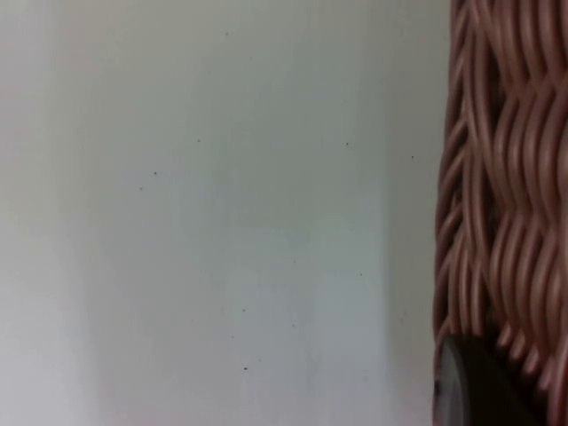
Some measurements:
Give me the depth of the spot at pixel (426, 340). 273 millimetres.
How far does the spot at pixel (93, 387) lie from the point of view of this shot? 215 millimetres.
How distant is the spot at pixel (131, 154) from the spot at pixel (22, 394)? 99 millimetres.
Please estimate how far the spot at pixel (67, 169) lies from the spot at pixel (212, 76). 67 millimetres.
